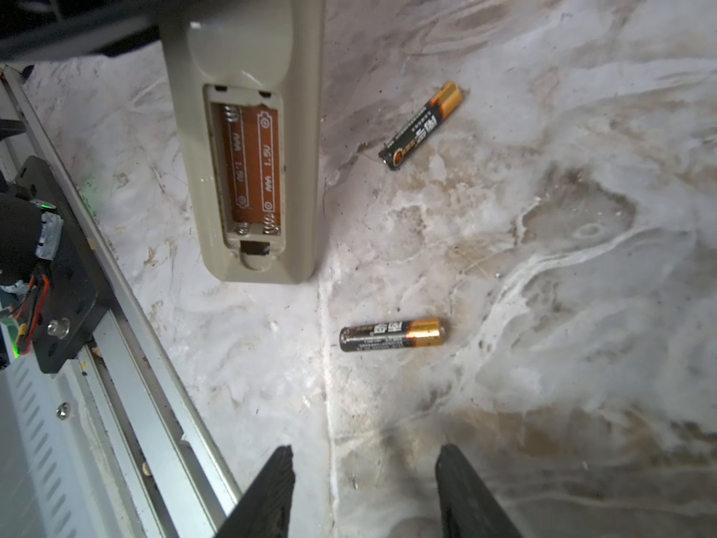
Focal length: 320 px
Taking leftward in the camera view as positive, is the sideways position of the metal rail near (x=150, y=393) minus that of the gripper negative or positive?
A) negative
B) positive
-> B
Cropping slivers off the image's upper edge, which object is lost sooner, the metal rail near (x=150, y=393) or the remote control near (x=249, y=59)?
A) the metal rail
B) the remote control
-> B
Towing the remote control near (x=249, y=59) and the metal rail near (x=150, y=393) away from the lens together, is the remote control near (x=249, y=59) the trailing one?
A) no
B) yes
-> B
